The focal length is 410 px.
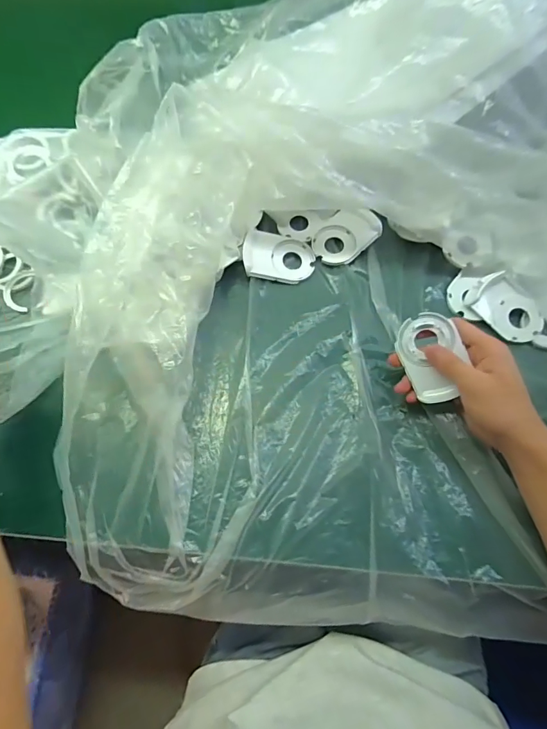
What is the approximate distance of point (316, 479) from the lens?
0.382 metres

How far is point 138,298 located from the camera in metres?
0.393

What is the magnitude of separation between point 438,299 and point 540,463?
205 mm

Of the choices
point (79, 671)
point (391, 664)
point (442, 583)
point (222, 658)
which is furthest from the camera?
point (79, 671)

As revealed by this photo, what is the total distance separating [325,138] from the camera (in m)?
0.390

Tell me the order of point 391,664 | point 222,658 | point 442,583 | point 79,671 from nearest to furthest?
point 442,583
point 391,664
point 222,658
point 79,671

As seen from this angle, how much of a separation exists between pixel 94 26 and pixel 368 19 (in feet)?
2.830

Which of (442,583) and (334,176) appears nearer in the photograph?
(442,583)

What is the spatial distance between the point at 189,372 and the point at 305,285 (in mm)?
172

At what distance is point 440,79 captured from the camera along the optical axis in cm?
40.8

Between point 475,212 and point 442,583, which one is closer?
point 442,583

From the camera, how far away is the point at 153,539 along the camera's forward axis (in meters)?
0.359

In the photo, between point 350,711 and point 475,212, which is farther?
point 475,212

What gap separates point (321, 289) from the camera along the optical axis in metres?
0.469

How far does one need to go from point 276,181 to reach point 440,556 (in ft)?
1.267

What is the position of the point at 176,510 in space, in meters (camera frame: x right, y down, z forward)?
(-0.087, 0.132, 0.367)

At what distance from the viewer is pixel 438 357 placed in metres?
0.377

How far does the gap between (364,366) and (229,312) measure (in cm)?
16.1

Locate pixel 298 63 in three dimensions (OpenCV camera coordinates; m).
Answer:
(0.027, -0.319, 0.431)

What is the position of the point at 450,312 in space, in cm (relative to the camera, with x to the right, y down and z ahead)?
(20.1, -6.0, 46.2)

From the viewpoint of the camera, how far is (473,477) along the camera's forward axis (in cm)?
38.2

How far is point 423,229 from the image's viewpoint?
0.451m

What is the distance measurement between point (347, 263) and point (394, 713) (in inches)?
17.84
